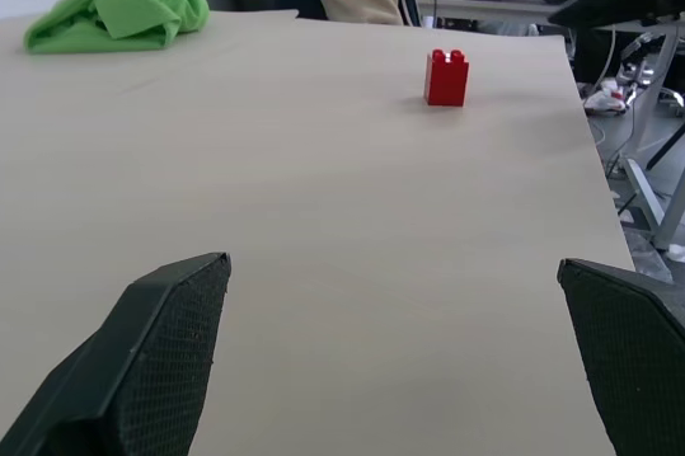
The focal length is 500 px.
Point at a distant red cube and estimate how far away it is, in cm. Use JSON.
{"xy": [447, 76], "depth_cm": 41.9}
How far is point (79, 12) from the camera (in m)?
0.570
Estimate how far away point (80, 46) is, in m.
0.566
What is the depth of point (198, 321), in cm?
8.3
